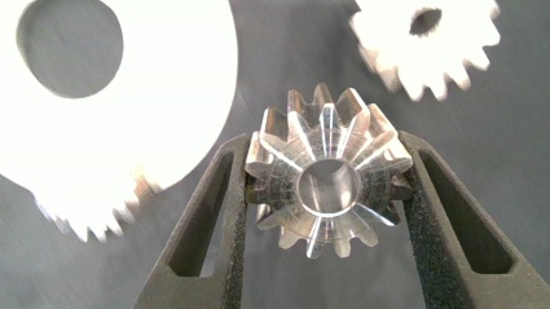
* **the spot at pixel <500, 133> distance from viewpoint:** 18.5 cm
* **more remote of the smaller gear near <325, 185> and the spot at pixel <435, 137>:** the spot at pixel <435, 137>
* **viewer distance to the spot at pixel <175, 265>:** 7.9 cm
